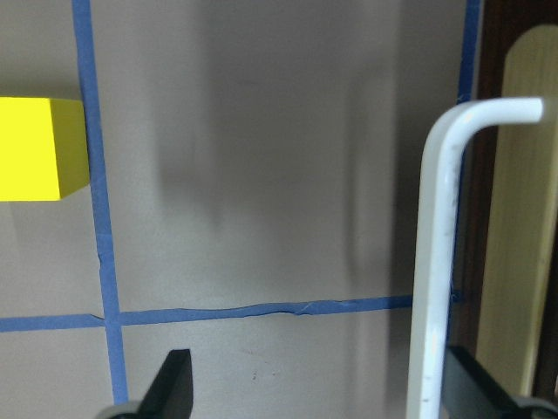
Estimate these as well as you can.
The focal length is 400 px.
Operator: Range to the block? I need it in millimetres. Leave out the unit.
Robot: 199
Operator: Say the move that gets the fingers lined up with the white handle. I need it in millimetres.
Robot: right: 36, up: 84
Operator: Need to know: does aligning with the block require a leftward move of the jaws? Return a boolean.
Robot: True
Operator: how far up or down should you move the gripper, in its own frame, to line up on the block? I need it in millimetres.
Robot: up: 86
